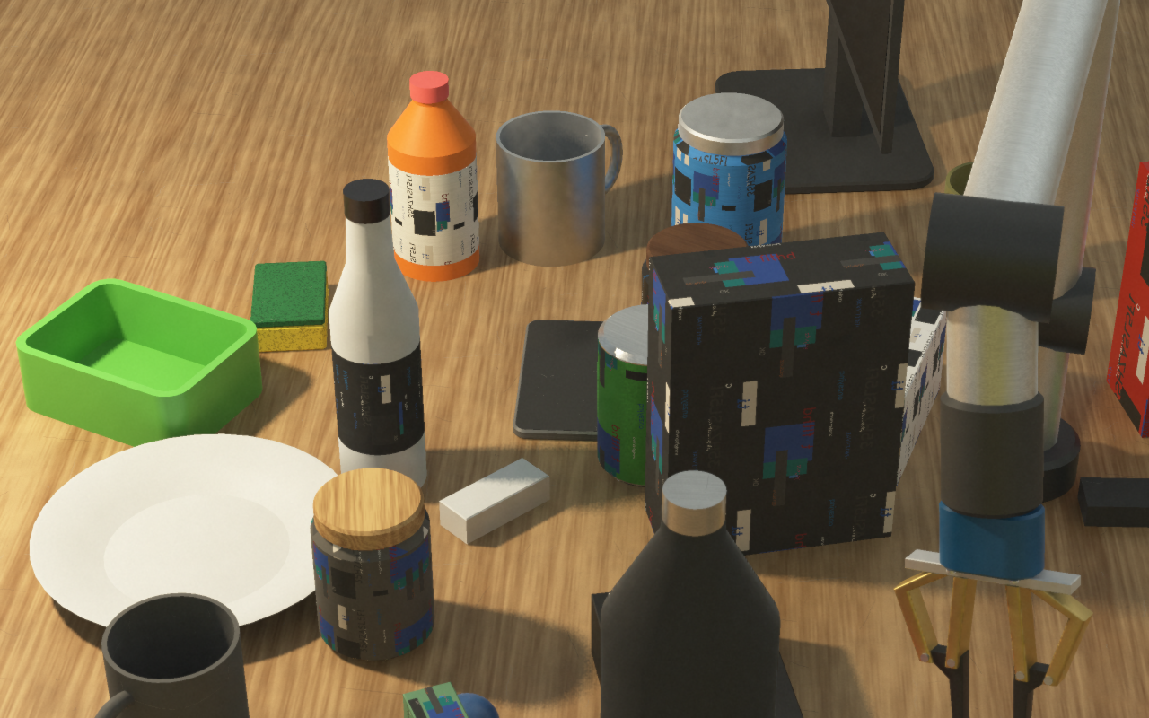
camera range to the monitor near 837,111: 1.97 meters
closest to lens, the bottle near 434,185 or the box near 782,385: The box
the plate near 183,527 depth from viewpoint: 1.53 meters
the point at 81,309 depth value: 1.69 meters
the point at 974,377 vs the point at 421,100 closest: The point at 974,377
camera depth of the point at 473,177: 1.78 meters
